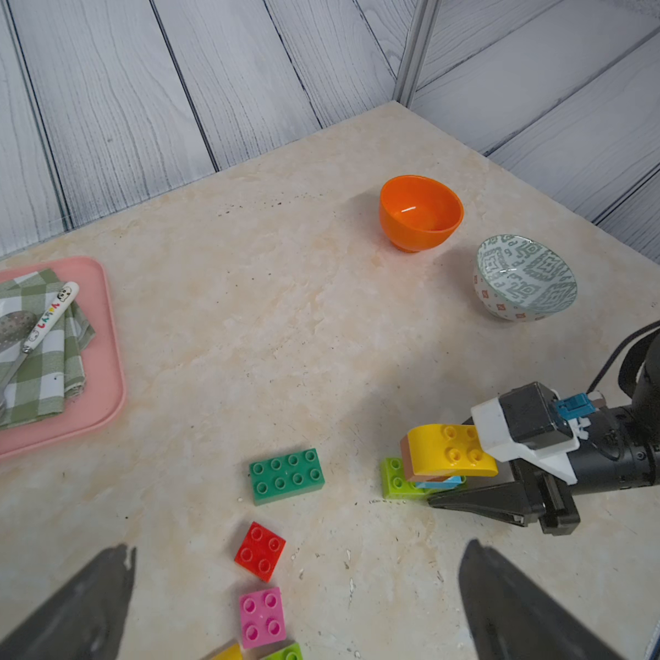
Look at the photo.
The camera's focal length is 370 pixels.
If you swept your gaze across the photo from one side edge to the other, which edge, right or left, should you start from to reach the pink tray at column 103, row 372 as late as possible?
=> right
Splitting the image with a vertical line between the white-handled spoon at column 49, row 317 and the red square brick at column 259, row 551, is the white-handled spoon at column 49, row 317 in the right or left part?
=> left
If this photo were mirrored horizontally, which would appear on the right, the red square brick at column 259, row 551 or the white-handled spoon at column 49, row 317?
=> the white-handled spoon
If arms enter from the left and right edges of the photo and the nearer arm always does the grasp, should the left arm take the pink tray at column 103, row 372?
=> yes
